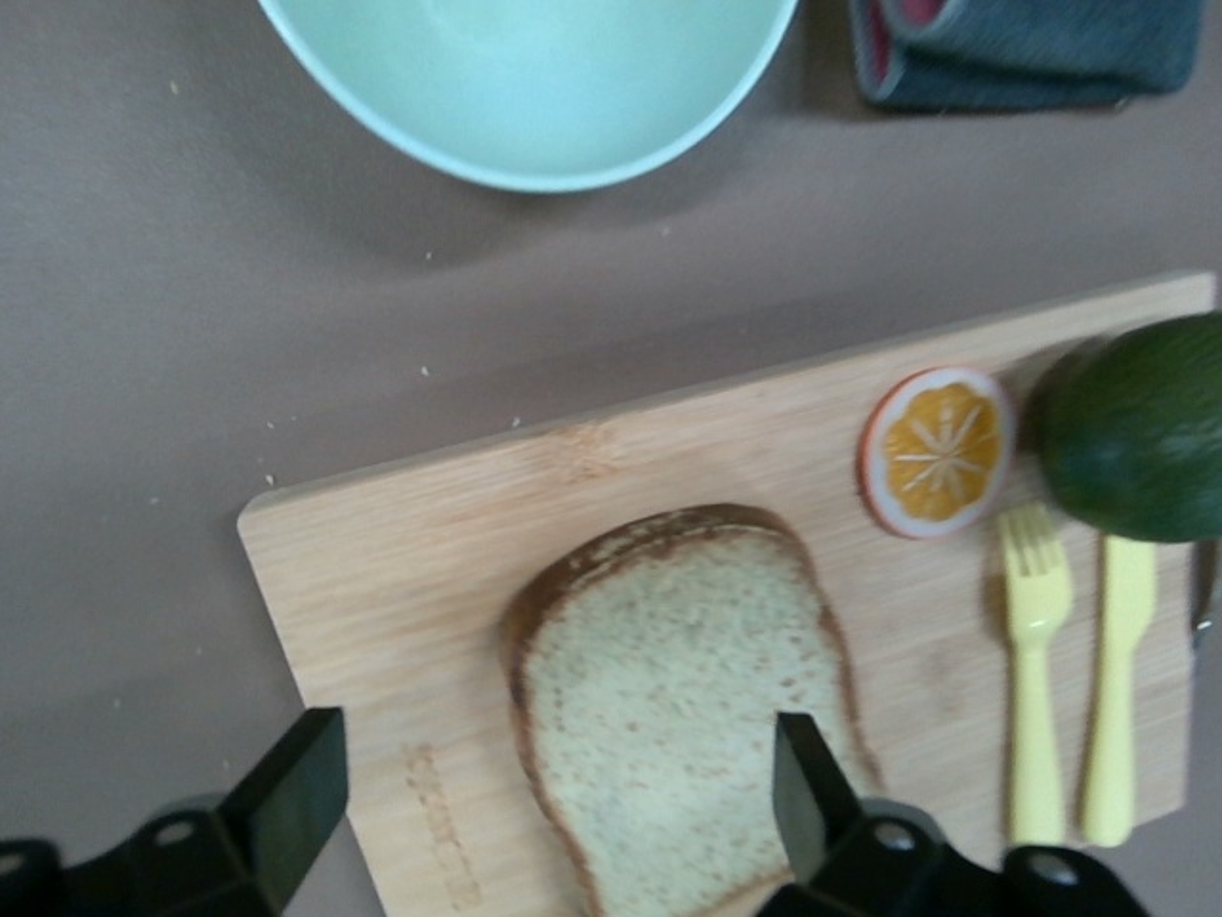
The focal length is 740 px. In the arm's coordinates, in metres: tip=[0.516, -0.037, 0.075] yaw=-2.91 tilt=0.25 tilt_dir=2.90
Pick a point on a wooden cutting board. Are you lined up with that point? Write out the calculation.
Wooden cutting board: pixel (478, 514)
Where the gripper would land: (535, 628)
Error right in the picture ≈ -0.014 m
Error up in the picture ≈ 0.031 m
Picture right, in the arm's axes = (cos(yaw), sin(yaw)) = (cos(-2.91), sin(-2.91)) = (-0.973, -0.230)
Picture up, in the arm's axes = (-sin(yaw), cos(yaw)) = (0.230, -0.973)
Move = error right × picture right + error up × picture up = -0.014 × (-0.973, -0.230) + 0.031 × (0.230, -0.973) = (0.021, -0.027) m
Target = tip + move = (0.516, -0.037) + (0.021, -0.027) = (0.537, -0.064) m
Distance to move = √(0.021² + (-0.027)²) = 0.034 m
Lined up (within 0.02 m)? 0.034 ≥ 0.02, so no
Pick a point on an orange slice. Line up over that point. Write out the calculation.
Orange slice: pixel (934, 449)
Where the gripper would land: (535, 628)
Error right in the picture ≈ 0.134 m
Error up in the picture ≈ 0.042 m
Picture right, in the arm's axes = (cos(yaw), sin(yaw)) = (cos(-2.91), sin(-2.91)) = (-0.973, -0.230)
Picture up, in the arm's axes = (-sin(yaw), cos(yaw)) = (0.230, -0.973)
Move = error right × picture right + error up × picture up = 0.134 × (-0.973, -0.230) + 0.042 × (0.230, -0.973) = (-0.121, -0.072) m
Target = tip + move = (0.516, -0.037) + (-0.121, -0.072) = (0.395, -0.109) m
Distance to move = √((-0.121)² + (-0.072)²) = 0.141 m
Lined up before moving (within 0.02 m)? 0.141 ≥ 0.02, so no
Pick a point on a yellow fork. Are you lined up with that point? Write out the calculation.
Yellow fork: pixel (1032, 669)
Where the gripper would land: (535, 628)
Error right in the picture ≈ 0.187 m
Error up in the picture ≈ -0.046 m
Picture right, in the arm's axes = (cos(yaw), sin(yaw)) = (cos(-2.91), sin(-2.91)) = (-0.973, -0.230)
Picture up, in the arm's axes = (-sin(yaw), cos(yaw)) = (0.230, -0.973)
Move = error right × picture right + error up × picture up = 0.187 × (-0.973, -0.230) + (-0.046) × (0.230, -0.973) = (-0.193, 0.002) m
Target = tip + move = (0.516, -0.037) + (-0.193, 0.002) = (0.323, -0.035) m
Distance to move = √((-0.193)² + 0.002²) = 0.193 m
Lined up (within 0.02 m)? 0.193 ≥ 0.02, so no
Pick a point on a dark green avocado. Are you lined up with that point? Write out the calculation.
Dark green avocado: pixel (1138, 425)
Where the gripper would land: (535, 628)
Error right in the picture ≈ 0.170 m
Error up in the picture ≈ 0.057 m
Picture right, in the arm's axes = (cos(yaw), sin(yaw)) = (cos(-2.91), sin(-2.91)) = (-0.973, -0.230)
Picture up, in the arm's axes = (-sin(yaw), cos(yaw)) = (0.230, -0.973)
Move = error right × picture right + error up × picture up = 0.170 × (-0.973, -0.230) + 0.057 × (0.230, -0.973) = (-0.152, -0.095) m
Target = tip + move = (0.516, -0.037) + (-0.152, -0.095) = (0.364, -0.132) m
Distance to move = √((-0.152)² + (-0.095)²) = 0.179 m
Lined up (within 0.02 m)? 0.179 ≥ 0.02, so no
